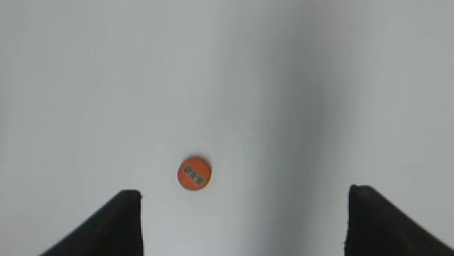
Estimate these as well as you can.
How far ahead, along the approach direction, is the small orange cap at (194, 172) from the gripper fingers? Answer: 21.1 cm
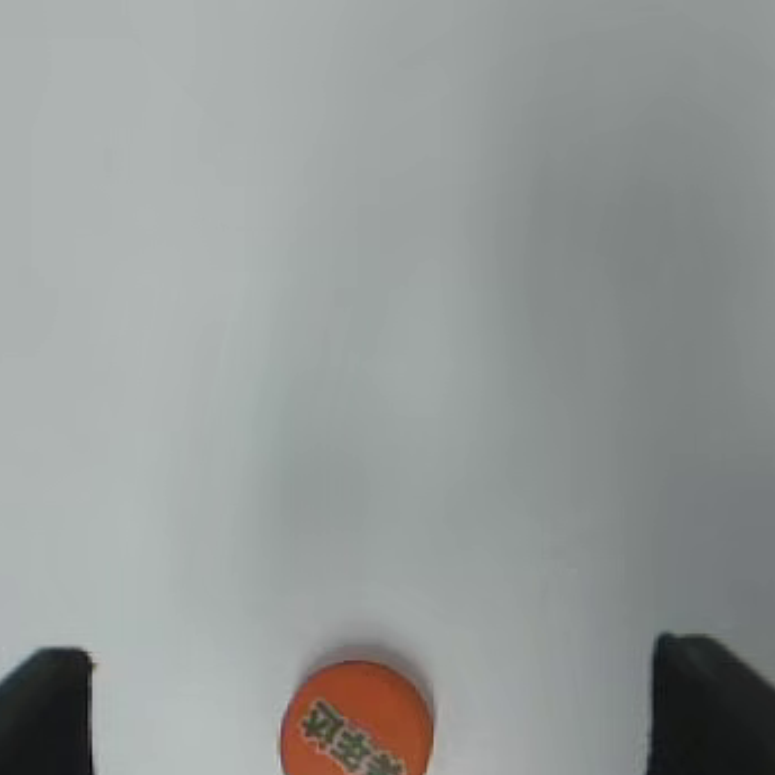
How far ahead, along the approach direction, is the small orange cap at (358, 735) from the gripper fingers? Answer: 6.3 cm
